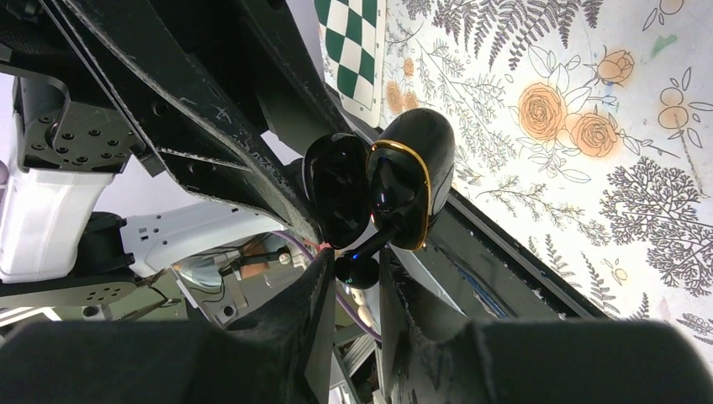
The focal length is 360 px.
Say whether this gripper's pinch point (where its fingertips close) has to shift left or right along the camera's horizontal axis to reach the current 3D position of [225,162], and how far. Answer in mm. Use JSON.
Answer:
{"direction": "left", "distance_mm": 49}

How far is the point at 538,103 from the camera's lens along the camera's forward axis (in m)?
0.246

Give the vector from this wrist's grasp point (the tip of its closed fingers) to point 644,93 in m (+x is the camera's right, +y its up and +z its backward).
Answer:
(0.146, 0.076, -0.035)

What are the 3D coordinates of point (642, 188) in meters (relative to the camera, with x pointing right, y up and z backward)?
(0.157, 0.010, -0.200)

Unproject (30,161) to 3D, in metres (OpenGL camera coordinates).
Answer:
(-0.212, 0.029, -0.231)

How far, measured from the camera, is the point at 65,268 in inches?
13.94

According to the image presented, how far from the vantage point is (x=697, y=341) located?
19.9cm

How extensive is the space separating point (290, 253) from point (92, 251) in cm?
115.2

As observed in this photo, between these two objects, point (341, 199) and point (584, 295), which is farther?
point (584, 295)

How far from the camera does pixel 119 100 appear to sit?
133 mm

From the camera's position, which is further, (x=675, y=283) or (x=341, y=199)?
(x=675, y=283)

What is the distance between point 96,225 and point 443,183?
16.74 inches

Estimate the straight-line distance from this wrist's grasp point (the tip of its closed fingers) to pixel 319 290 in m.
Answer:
0.054

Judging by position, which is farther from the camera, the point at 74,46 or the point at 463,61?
the point at 463,61

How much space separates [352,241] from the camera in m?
0.141

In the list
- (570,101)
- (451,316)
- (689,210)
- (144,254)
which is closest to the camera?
(451,316)

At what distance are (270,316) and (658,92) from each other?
0.691 ft

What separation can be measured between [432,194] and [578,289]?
21.6 cm

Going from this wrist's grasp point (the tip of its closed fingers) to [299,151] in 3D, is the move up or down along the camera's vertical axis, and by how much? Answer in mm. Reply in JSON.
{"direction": "up", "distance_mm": 43}

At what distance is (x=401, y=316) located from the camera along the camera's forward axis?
78 mm

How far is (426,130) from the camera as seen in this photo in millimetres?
112

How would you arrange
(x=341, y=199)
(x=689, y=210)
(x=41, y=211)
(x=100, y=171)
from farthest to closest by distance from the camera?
(x=41, y=211) > (x=100, y=171) > (x=689, y=210) > (x=341, y=199)

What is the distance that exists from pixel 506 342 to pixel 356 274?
10.8cm

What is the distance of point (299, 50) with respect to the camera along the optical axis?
13.4 centimetres

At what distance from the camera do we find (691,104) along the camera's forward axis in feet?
0.549

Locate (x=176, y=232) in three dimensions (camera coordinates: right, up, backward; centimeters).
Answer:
(-21.4, -3.1, -42.3)

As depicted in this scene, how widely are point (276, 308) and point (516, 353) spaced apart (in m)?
0.061
